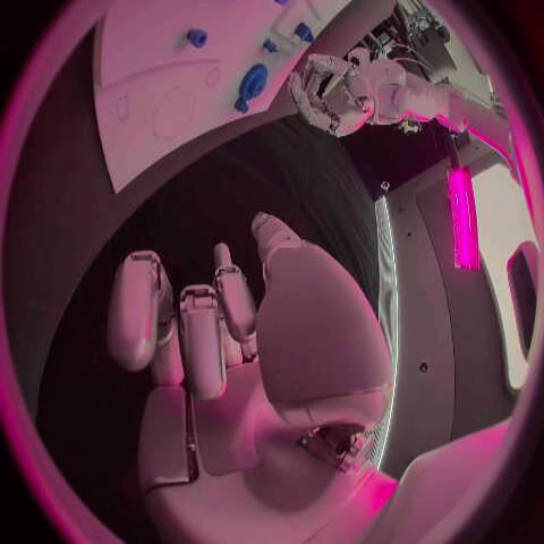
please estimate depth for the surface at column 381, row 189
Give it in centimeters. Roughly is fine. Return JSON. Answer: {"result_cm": 245}
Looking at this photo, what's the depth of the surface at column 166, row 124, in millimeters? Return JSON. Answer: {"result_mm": 126}
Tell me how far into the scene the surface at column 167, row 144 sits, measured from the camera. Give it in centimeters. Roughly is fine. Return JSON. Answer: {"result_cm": 15}
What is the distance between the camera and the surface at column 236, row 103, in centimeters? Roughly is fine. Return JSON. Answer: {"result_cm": 21}
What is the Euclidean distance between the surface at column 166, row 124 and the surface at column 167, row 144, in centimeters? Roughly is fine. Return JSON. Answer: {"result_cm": 3}
